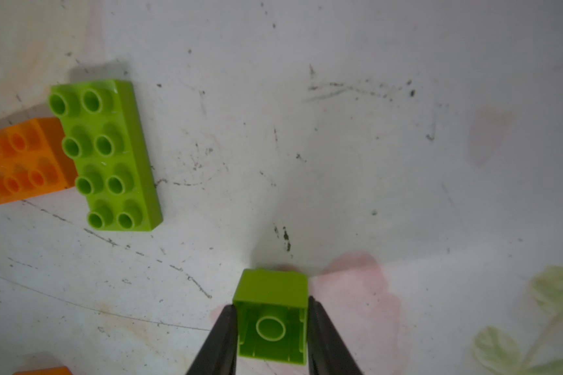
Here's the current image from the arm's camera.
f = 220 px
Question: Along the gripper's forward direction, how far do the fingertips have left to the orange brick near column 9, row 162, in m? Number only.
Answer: 0.035

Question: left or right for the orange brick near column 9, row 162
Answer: left

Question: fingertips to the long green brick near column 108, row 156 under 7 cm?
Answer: No

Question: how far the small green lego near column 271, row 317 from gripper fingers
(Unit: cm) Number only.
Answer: 0.2

